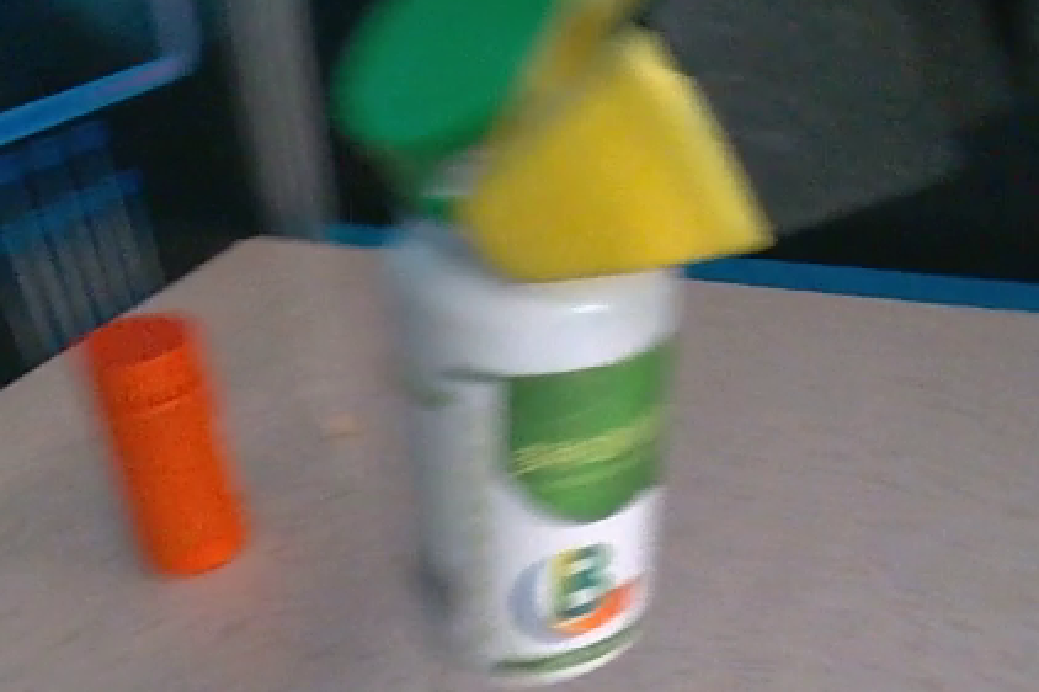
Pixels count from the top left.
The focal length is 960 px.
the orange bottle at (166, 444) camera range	39.7 centimetres
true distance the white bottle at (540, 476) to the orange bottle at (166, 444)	27.1 centimetres
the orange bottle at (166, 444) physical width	4.7 centimetres
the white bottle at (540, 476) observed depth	15.8 centimetres
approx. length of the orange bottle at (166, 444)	11.7 centimetres
